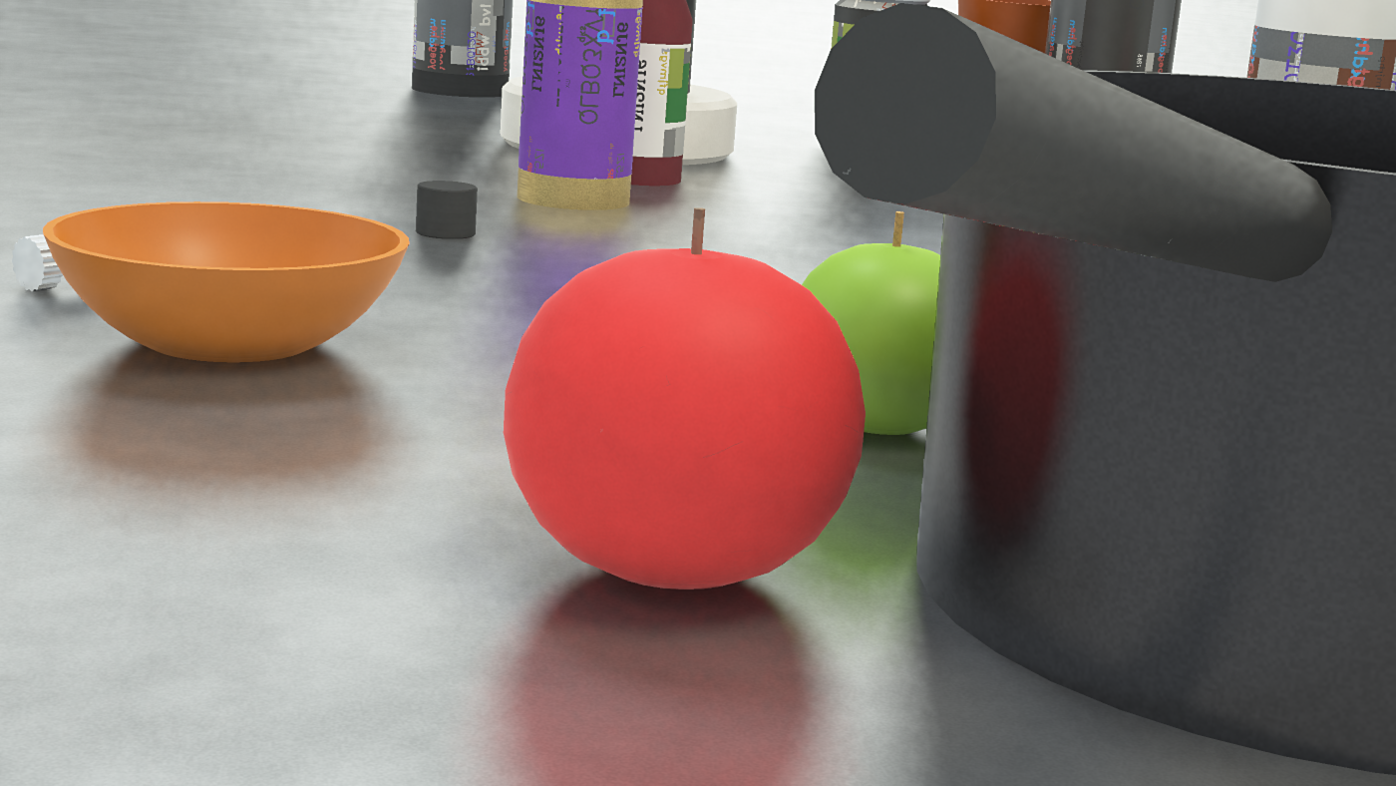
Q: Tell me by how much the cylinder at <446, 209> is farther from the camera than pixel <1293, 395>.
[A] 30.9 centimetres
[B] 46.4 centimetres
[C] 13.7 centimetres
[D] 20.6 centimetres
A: [B] 46.4 centimetres
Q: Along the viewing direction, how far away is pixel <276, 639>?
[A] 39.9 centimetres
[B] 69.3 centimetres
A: [A] 39.9 centimetres
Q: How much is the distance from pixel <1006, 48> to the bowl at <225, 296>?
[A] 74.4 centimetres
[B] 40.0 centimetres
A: [B] 40.0 centimetres
